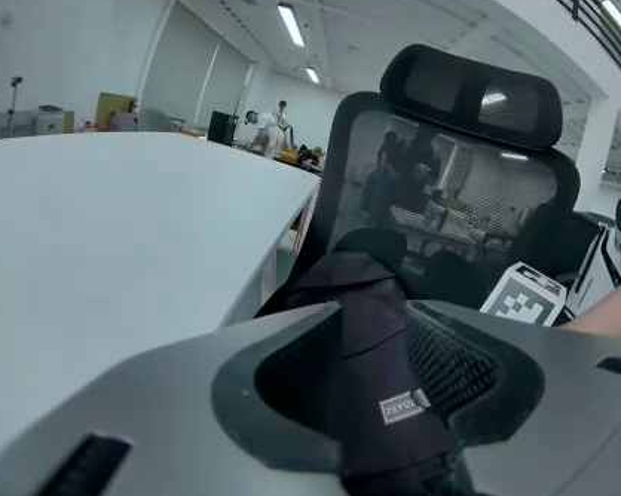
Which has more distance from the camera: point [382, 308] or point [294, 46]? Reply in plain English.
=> That would be point [294, 46].
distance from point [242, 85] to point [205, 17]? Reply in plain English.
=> Approximately 1.90 m.
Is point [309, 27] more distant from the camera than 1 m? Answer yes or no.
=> yes
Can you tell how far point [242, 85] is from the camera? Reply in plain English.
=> Close to 4.31 m.
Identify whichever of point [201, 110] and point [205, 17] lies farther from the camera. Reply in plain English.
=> Point [201, 110] is further.
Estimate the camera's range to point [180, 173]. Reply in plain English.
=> 0.41 m.
